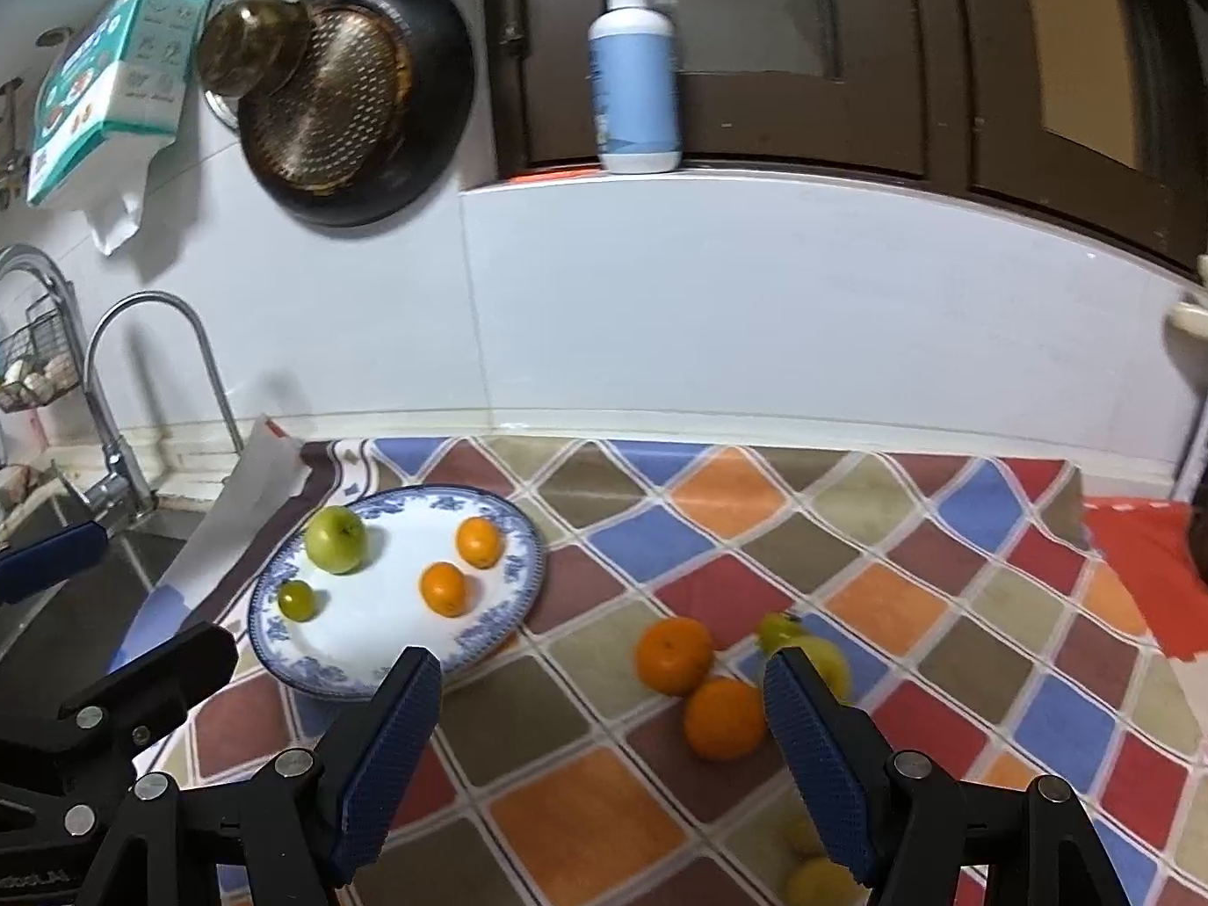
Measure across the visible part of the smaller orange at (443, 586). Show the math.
Physical span ≈ 3.3 cm
Endpoints: (443, 561), (443, 615)
Span in the image = 615 − 561 = 54 px
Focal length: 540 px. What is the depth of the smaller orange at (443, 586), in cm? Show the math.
Distance from the camera = focal length × physical span / span in the image = 540 × 3.3 / 54 = 33.0 cm
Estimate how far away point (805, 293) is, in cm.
35.1
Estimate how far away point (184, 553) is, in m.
0.354
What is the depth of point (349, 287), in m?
0.406
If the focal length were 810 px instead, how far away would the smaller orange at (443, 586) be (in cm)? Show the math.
Distance from the camera = focal length × physical span / span in the image = 810 × 3.3 / 54 = 49.5 cm
